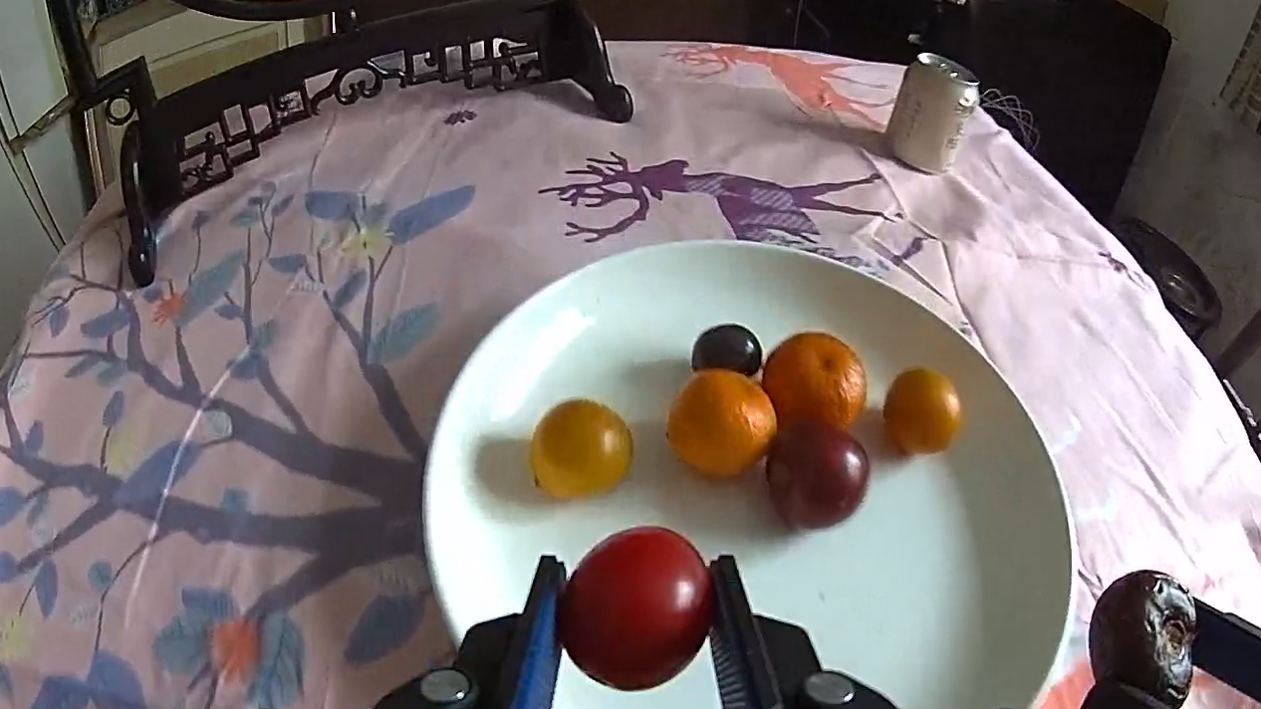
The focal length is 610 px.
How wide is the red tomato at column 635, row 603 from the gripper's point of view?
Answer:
2.8 cm.
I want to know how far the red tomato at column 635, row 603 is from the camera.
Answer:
10.6 cm.
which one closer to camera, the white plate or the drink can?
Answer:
The white plate.
